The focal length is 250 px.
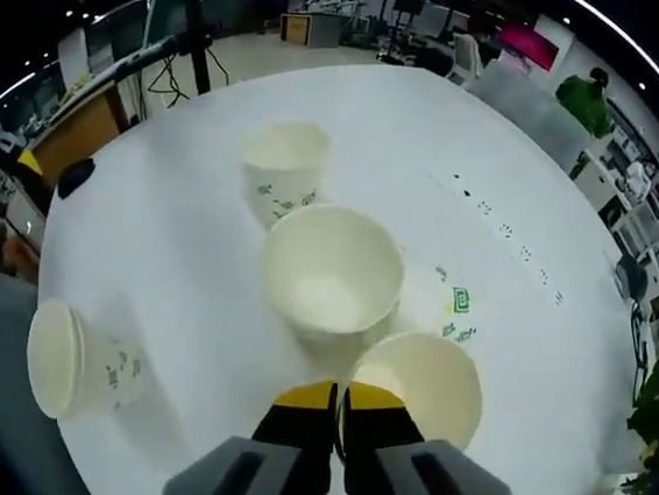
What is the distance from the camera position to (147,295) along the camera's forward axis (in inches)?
6.92

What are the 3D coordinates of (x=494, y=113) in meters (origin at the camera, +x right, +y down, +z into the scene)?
(0.529, -0.451, 0.575)

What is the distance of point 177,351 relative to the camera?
0.511 ft

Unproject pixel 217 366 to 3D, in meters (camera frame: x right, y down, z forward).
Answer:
(-0.086, 0.089, 0.155)

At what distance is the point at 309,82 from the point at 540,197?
55.0 centimetres

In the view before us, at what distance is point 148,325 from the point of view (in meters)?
0.16

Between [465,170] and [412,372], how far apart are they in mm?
327

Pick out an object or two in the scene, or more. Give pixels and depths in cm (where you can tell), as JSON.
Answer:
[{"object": "lone cup", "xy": [71, 362]}, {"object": "white tabletop", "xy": [174, 244], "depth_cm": 20.7}]

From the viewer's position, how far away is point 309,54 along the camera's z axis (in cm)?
292.1

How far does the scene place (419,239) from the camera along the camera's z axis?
0.24 m

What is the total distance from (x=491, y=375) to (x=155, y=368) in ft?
0.98

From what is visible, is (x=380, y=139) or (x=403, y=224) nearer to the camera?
(x=403, y=224)

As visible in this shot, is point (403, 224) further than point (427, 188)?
No

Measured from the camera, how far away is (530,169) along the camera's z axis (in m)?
0.41

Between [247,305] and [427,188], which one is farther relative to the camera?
[427,188]

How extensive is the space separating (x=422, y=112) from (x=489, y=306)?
415 mm

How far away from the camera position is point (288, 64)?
2.49 m

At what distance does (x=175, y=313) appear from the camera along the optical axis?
0.564 ft
